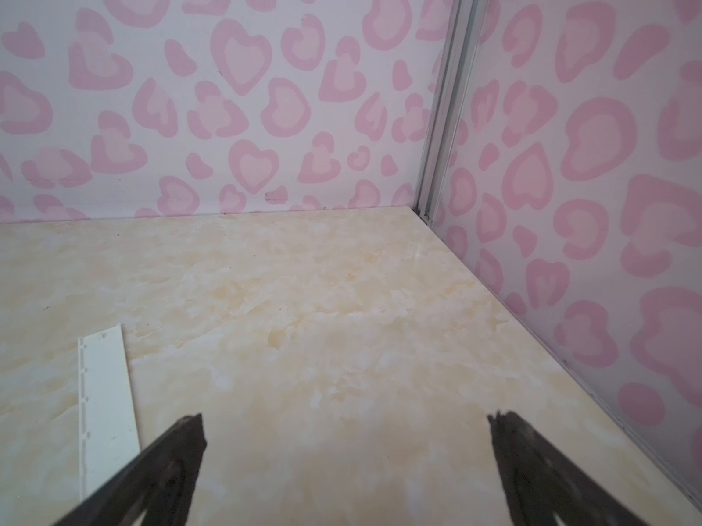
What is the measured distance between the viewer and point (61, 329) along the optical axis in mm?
245

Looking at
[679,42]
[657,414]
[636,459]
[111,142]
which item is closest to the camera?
[636,459]

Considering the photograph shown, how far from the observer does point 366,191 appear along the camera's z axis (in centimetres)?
52.0

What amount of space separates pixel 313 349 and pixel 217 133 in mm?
331

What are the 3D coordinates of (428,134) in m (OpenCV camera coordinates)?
(0.128, -0.199, 0.489)

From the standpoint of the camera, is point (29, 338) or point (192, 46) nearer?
point (29, 338)

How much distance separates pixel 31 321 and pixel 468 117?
1.829 feet

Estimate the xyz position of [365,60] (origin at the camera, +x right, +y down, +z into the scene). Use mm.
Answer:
(20, -268, 419)

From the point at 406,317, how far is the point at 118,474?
10.05 inches

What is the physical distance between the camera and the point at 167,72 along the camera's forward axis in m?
0.366

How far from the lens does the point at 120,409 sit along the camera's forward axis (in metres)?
0.196

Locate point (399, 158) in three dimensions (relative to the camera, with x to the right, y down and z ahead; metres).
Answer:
(0.083, -0.166, 0.505)

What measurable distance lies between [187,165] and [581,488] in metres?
0.495

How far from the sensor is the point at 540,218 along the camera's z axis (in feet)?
1.155

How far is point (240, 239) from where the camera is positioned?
382 millimetres

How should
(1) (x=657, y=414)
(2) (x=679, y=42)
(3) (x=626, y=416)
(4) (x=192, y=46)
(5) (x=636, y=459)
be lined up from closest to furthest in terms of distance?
(5) (x=636, y=459), (2) (x=679, y=42), (1) (x=657, y=414), (3) (x=626, y=416), (4) (x=192, y=46)

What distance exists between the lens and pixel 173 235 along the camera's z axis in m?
0.377

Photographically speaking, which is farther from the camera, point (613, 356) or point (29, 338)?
point (613, 356)

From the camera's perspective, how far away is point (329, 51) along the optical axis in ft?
1.317

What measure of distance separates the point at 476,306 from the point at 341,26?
375mm

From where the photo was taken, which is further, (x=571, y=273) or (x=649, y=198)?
(x=571, y=273)

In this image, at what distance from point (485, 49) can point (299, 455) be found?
1.626 feet

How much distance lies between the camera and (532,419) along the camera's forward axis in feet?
0.725
